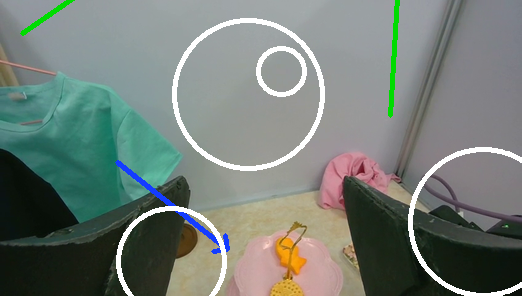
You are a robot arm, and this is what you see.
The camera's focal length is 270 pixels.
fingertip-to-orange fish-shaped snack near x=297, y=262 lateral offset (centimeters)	right 4.9
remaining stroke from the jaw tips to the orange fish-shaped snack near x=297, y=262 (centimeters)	4.5
